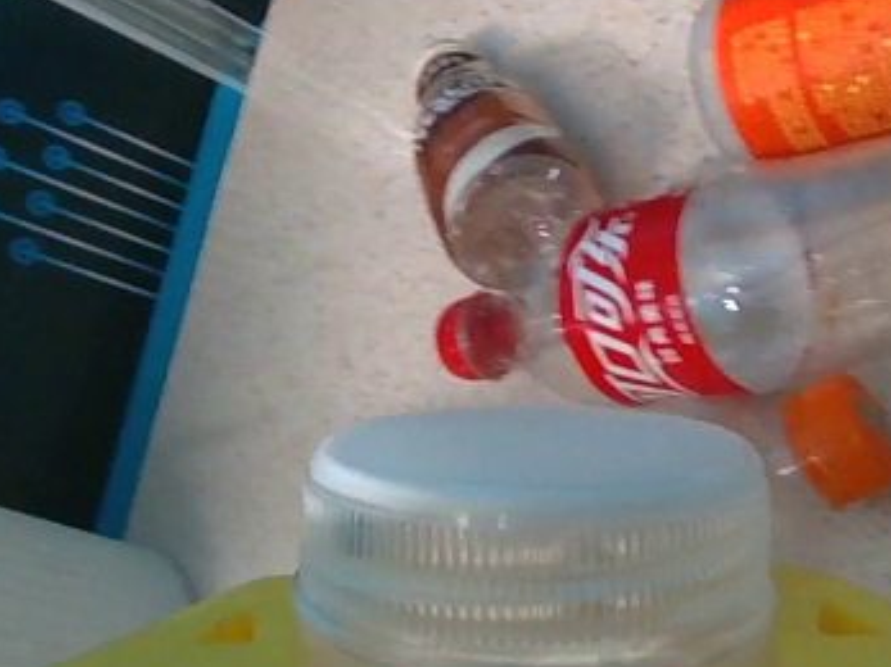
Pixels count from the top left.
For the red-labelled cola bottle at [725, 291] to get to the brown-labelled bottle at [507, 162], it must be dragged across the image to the left.
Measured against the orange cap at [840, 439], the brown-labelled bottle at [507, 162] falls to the left in the image.
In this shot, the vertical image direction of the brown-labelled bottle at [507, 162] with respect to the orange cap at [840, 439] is up.
